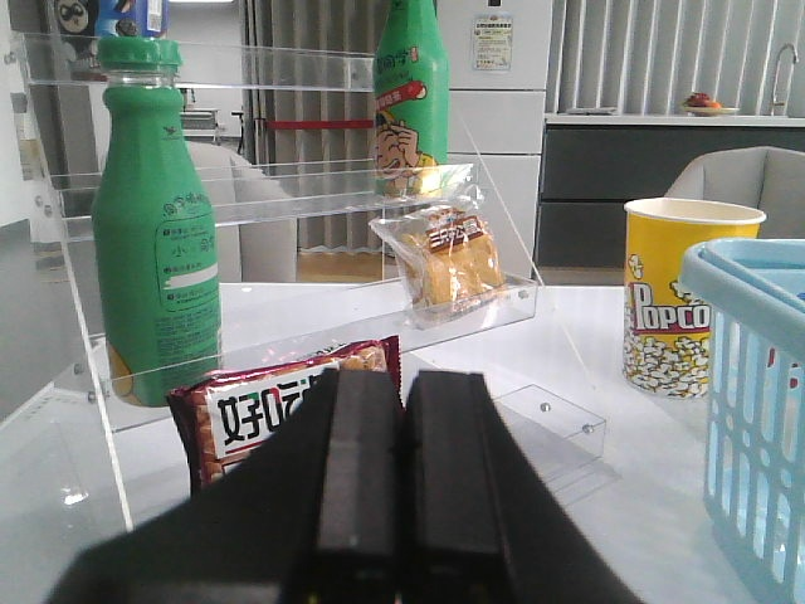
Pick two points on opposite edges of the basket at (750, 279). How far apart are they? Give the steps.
True size ≈ 20.7 cm
Edges: (742, 239), (742, 578)
Apparent size = 578 - 239 = 339 px
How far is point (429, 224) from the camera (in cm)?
48.8
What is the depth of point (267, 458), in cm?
8.5
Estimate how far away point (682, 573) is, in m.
0.378
